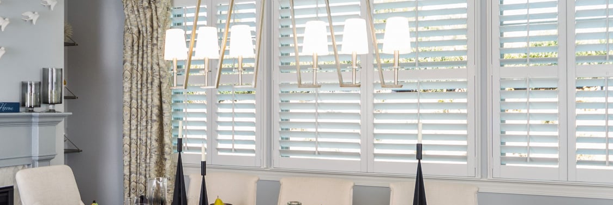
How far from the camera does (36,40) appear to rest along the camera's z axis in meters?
3.81

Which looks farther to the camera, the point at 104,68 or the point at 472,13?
the point at 104,68

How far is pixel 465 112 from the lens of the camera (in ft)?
11.3

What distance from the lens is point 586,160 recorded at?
125 inches

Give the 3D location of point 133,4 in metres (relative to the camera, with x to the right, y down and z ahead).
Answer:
(-1.40, -0.79, 4.31)

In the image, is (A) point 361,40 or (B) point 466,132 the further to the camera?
(B) point 466,132

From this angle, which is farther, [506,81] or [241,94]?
[241,94]

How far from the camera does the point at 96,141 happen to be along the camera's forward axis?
184 inches

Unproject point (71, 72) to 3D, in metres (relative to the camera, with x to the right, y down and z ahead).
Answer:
(-2.08, -0.27, 4.76)

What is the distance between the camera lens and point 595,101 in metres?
3.14

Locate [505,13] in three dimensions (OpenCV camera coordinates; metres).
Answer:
(1.29, -0.57, 3.34)

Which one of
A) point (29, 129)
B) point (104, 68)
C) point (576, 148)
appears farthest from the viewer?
point (104, 68)

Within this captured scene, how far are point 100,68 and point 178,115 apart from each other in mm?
924

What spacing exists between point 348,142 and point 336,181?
2.14 ft

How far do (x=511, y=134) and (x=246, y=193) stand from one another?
5.68ft

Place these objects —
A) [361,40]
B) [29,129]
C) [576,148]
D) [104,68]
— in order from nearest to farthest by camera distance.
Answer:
[361,40] < [576,148] < [29,129] < [104,68]

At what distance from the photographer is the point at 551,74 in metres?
3.22

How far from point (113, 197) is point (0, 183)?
1.11 metres

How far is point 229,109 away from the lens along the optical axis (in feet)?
13.4

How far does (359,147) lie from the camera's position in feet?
12.1

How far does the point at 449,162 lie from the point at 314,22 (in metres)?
1.69

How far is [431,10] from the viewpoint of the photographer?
348 centimetres

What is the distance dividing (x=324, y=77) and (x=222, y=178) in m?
1.02
